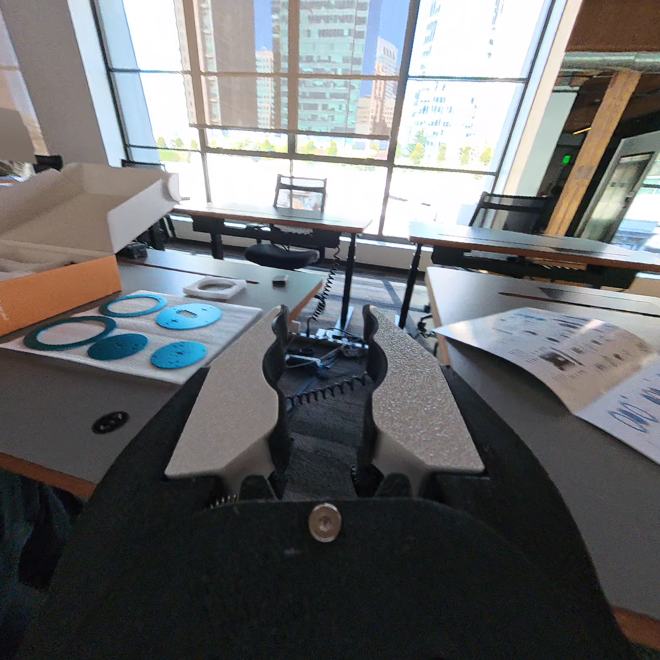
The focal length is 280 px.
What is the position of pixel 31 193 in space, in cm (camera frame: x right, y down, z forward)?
(-78.4, -35.9, 72.8)

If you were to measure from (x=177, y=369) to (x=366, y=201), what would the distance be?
11.807 ft

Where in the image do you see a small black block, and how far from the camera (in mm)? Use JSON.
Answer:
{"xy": [280, 279], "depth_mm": 811}

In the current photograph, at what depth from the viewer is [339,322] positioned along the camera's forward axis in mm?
2125

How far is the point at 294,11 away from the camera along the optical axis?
9.310ft

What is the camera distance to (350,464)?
109.1cm

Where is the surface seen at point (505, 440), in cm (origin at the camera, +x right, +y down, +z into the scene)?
(4.4, 2.7, 6.9)

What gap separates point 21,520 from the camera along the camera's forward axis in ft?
1.35

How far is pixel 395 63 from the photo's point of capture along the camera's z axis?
2860mm

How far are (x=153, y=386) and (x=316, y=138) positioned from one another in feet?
12.39

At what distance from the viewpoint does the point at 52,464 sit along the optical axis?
27.2 cm

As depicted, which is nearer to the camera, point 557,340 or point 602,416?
point 602,416

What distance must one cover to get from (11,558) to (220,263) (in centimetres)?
78.1

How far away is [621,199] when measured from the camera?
7.967 feet

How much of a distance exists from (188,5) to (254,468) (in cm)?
485.8

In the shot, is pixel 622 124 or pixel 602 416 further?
pixel 622 124

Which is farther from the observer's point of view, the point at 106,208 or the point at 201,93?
the point at 201,93

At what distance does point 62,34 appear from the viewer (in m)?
3.12

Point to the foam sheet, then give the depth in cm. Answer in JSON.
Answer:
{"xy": [232, 314], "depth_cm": 59.5}

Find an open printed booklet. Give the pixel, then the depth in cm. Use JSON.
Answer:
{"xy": [571, 353], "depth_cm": 38.0}
